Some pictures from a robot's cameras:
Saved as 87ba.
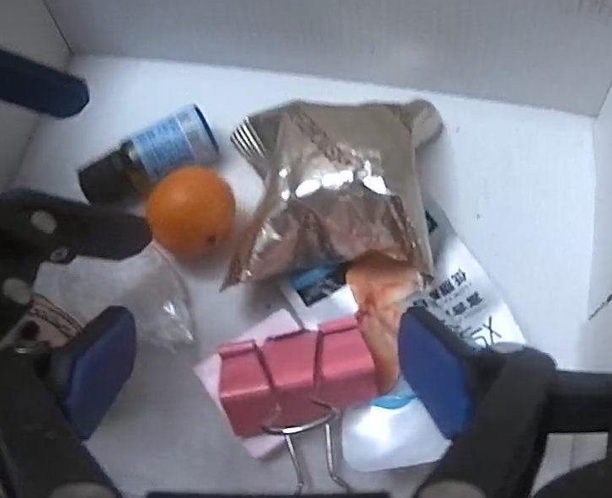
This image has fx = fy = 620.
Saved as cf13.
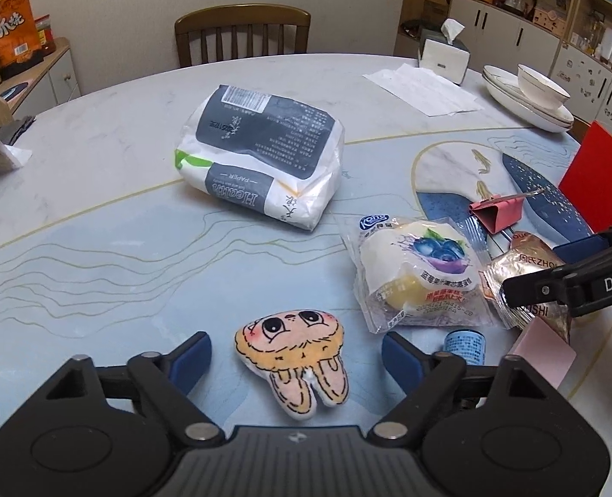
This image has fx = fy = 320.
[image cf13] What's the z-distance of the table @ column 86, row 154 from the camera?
~27.3 centimeters
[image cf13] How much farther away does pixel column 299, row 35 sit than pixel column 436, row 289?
~77.0 centimeters
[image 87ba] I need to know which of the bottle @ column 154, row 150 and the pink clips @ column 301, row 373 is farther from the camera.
the bottle
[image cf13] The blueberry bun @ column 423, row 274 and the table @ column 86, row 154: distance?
~33.5 centimeters
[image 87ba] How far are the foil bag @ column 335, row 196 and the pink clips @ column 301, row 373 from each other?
~6.2 centimeters
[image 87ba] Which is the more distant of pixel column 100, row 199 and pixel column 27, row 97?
pixel column 100, row 199
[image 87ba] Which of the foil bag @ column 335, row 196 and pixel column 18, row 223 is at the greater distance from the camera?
the foil bag @ column 335, row 196
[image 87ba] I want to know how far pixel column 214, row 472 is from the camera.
~22.2 centimeters
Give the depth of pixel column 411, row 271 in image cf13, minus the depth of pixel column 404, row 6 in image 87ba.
-8.6 centimeters
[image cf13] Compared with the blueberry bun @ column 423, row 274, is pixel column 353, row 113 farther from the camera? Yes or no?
yes
